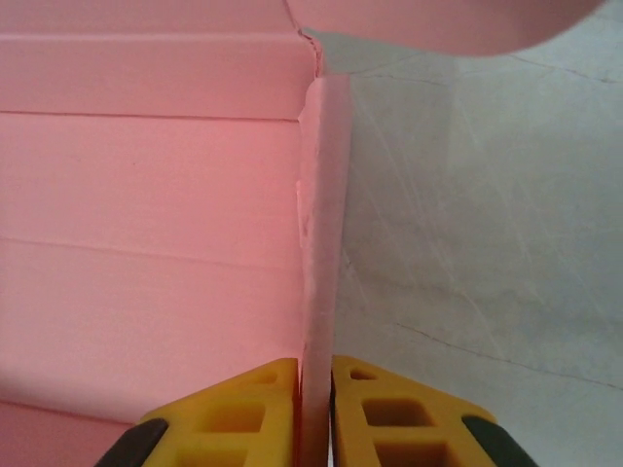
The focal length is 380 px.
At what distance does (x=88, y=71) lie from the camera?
4.49 inches

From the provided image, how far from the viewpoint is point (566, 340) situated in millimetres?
99

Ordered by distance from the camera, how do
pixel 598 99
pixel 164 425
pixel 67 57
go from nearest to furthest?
pixel 164 425
pixel 598 99
pixel 67 57

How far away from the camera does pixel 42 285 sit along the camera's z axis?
127 mm

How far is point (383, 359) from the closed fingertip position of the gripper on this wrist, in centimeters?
2.5

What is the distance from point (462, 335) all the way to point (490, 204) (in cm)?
3.6

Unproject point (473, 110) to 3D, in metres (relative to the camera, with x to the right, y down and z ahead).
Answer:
(0.043, -0.032, 0.098)

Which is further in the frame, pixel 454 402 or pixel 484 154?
pixel 484 154

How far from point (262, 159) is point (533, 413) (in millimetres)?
102

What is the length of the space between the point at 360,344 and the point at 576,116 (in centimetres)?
8.1

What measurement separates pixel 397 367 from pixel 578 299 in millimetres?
50

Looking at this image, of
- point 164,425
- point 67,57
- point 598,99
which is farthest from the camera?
point 67,57

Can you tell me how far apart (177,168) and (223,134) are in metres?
0.018

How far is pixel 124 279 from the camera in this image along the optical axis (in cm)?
12.1

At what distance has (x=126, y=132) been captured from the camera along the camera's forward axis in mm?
118

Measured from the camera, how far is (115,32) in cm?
11.0

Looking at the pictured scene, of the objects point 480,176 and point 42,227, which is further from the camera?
point 42,227

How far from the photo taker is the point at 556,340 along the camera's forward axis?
9.9 cm

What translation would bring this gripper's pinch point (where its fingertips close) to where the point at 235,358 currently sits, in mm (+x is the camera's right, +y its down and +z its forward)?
(-23, 2, 22)

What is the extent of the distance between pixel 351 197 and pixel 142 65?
72 millimetres

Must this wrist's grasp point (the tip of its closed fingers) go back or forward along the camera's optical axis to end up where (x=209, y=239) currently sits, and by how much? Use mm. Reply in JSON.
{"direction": "forward", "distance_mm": 21}

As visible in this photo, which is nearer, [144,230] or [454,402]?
[454,402]

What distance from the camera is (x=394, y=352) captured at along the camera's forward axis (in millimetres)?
108

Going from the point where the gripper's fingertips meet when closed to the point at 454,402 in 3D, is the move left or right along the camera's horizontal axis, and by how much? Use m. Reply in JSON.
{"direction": "right", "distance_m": 0.025}

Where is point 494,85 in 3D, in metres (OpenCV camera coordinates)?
(0.048, -0.038, 0.097)

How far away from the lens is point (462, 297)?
0.337 feet

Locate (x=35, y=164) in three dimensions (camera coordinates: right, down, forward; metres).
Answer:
(-0.089, -0.023, 0.125)
